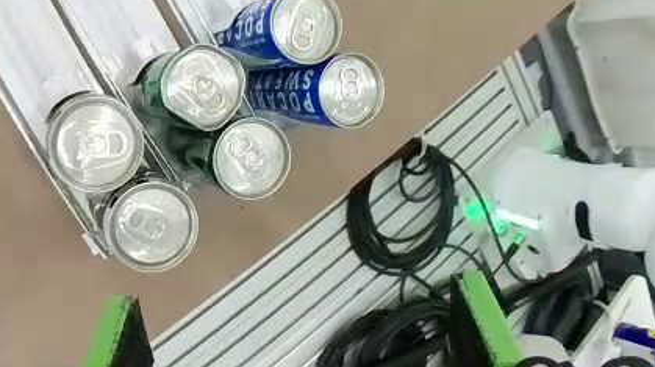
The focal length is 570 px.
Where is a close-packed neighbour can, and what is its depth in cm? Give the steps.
Position in the image: (244, 158)
Endpoints: (184, 167), (289, 153)
Apparent size = sqrt((289 - 184)**2 + (167 - 153)**2) = 106 px
Real size ~ 6.9 cm
Depth = focal length * real size / apparent size = 570 * 6.9 / 106 = 37.1 cm
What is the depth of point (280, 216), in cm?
51.0
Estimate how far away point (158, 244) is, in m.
0.316
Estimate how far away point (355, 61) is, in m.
0.379
